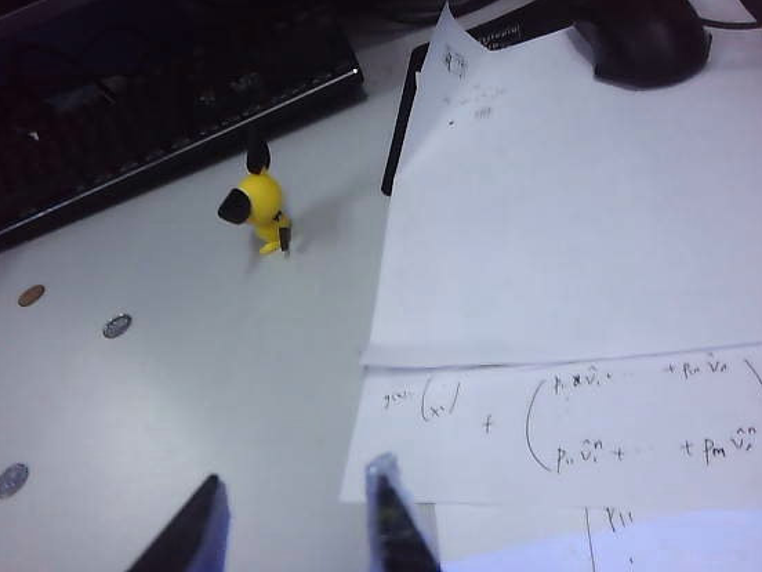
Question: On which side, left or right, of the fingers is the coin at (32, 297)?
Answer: Left.

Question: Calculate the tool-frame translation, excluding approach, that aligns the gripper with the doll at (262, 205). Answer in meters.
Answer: 0.052m left, 0.097m down.

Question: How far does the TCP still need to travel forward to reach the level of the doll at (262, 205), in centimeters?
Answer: Around 26.7cm.

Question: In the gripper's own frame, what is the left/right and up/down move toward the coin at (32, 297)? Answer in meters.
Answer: 0.233m left, 0.196m down.

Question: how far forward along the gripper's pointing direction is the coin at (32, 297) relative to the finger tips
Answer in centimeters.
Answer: Around 30.3cm.

